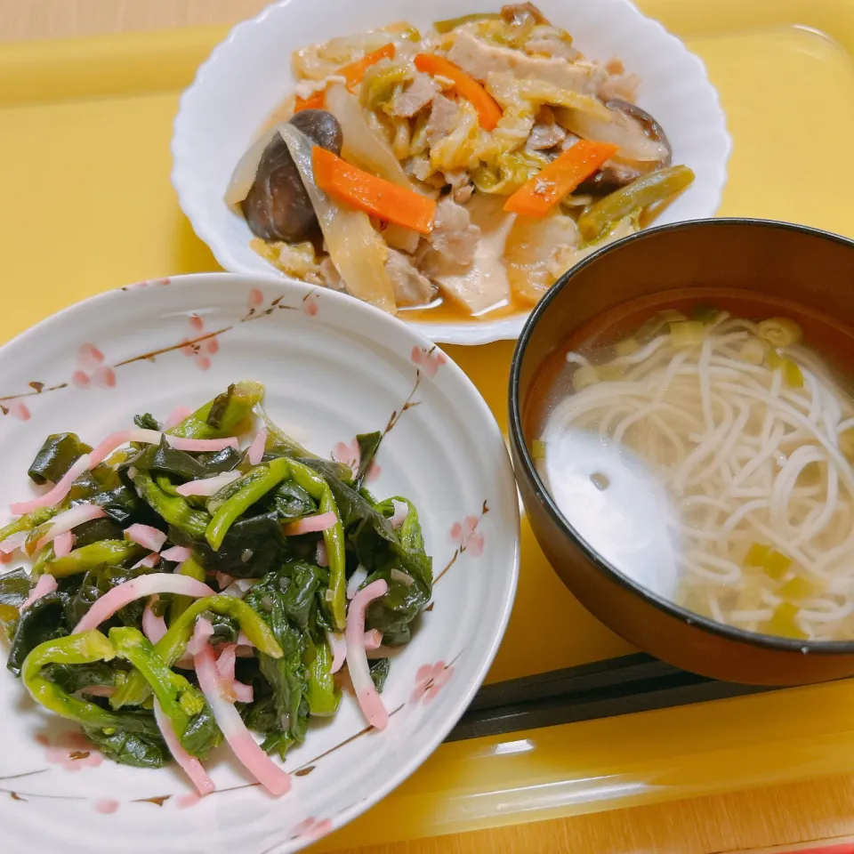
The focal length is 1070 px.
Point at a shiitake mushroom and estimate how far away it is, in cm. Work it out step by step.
Pixel: (285, 182)
Edge pixels: (263, 239), (318, 109)
Span in pixels = √((318 − 263)² + (239 − 109)²) = 141 px
Real span ≈ 4.6 cm
Depth = focal length × real span / span in pixels = 1070 × 4.6 / 141 = 34.9 cm
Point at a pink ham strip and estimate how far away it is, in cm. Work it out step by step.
Pixel: (237, 728)
Edge pixels: (198, 621), (277, 795)
Span in pixels = √((277 − 198)² + (795 − 621)²) = 191 px
Real span ≈ 4.5 cm
Depth = focal length × real span / span in pixels = 1070 × 4.5 / 191 = 25.2 cm
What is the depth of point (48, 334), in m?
0.290
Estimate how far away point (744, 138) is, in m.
0.391
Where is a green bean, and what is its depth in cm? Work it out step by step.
Pixel: (632, 200)
Edge pixels: (579, 229), (689, 169)
Span in pixels = √((689 − 579)² + (229 − 169)²) = 125 px
Real span ≈ 4.2 cm
Depth = focal length × real span / span in pixels = 1070 × 4.2 / 125 = 36.0 cm
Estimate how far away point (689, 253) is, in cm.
27.9
